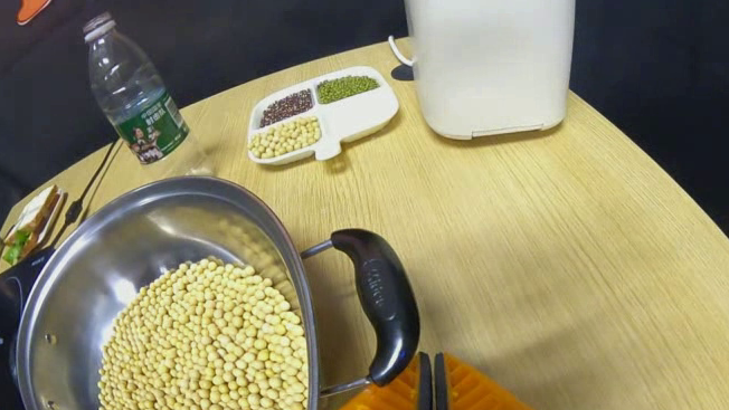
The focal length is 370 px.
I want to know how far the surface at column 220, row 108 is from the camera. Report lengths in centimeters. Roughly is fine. 48 cm
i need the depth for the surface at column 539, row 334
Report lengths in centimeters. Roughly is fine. 16 cm
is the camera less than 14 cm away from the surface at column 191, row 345 no
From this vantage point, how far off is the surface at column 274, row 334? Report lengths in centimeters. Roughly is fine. 18 cm
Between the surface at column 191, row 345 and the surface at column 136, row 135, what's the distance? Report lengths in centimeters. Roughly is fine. 21 cm
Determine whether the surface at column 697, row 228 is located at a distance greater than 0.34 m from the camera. no
